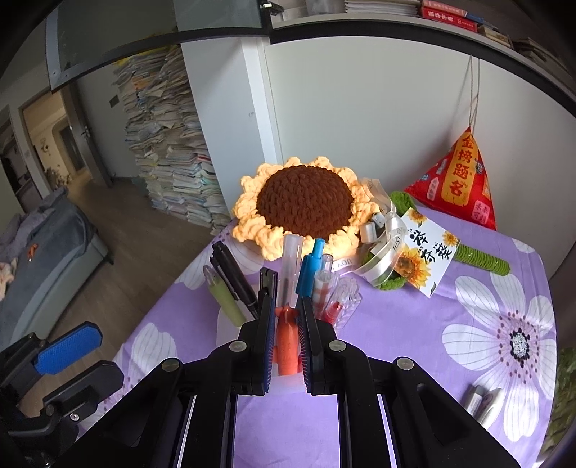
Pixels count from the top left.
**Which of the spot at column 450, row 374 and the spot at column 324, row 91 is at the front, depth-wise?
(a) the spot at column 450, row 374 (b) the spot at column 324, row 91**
a

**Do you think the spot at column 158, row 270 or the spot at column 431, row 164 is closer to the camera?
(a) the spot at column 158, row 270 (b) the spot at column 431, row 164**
b

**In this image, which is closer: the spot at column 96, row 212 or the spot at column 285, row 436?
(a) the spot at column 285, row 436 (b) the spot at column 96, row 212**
a

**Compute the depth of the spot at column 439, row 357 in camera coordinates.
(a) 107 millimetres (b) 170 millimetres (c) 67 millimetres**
b

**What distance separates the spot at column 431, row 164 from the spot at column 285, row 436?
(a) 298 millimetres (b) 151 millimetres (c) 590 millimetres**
c

